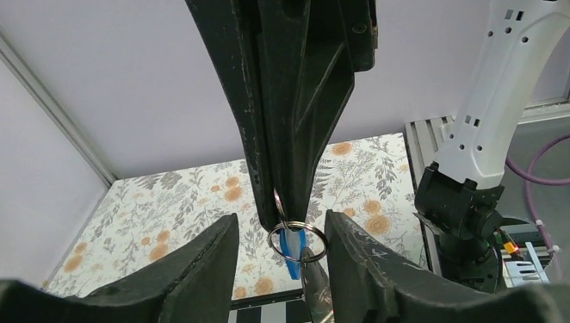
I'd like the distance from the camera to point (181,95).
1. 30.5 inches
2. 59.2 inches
1.
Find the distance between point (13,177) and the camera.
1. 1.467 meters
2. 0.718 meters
2.
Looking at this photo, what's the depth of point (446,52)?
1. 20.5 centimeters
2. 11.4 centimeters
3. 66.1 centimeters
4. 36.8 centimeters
3.
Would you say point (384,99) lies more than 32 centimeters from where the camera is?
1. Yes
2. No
1.
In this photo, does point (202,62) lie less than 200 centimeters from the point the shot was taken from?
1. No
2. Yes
2.
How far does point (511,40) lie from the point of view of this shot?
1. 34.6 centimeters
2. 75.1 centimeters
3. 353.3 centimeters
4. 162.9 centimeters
1.
